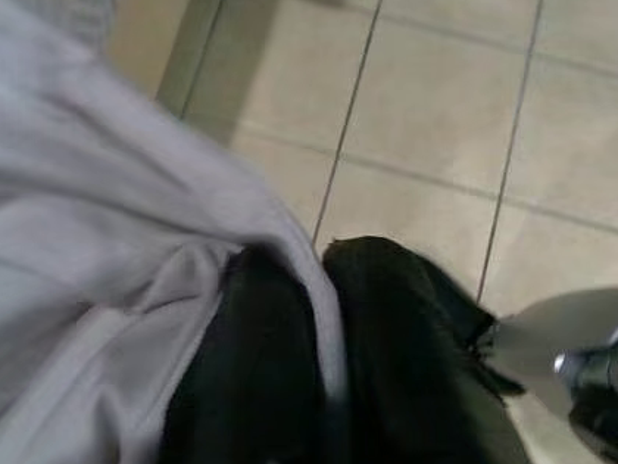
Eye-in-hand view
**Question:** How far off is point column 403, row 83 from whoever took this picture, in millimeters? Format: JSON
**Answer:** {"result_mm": 737}

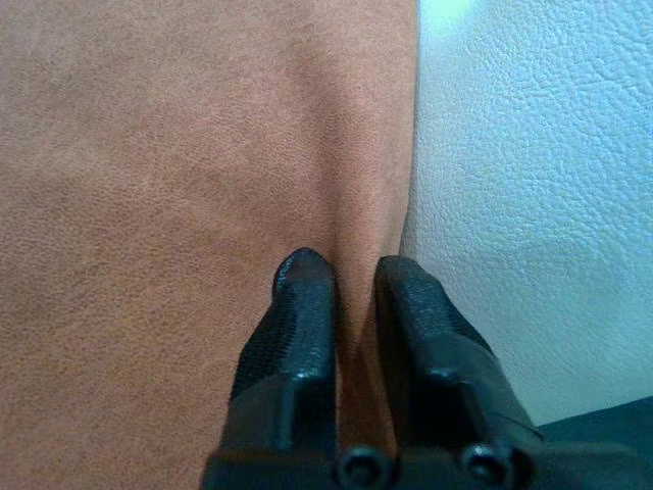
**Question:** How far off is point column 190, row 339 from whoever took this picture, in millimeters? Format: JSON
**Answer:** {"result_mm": 96}

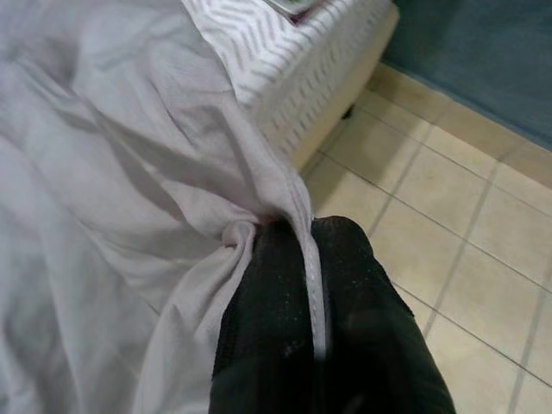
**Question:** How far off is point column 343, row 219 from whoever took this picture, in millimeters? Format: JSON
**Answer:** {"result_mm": 75}

